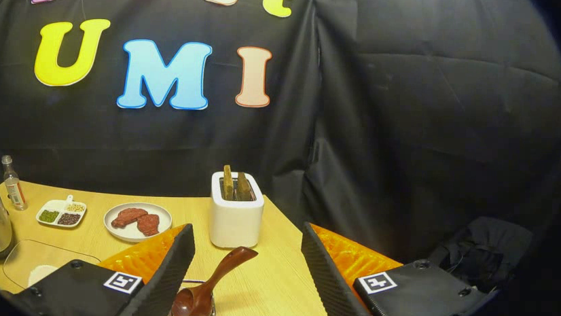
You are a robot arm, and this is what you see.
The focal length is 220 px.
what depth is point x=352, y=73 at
Somewhere near 91 centimeters.
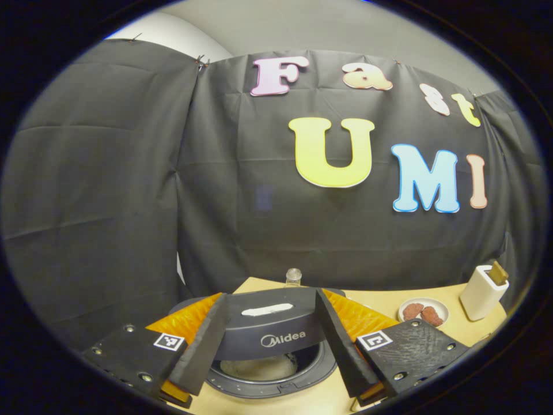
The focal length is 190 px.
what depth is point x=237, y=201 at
Somewhere near 76 centimeters.
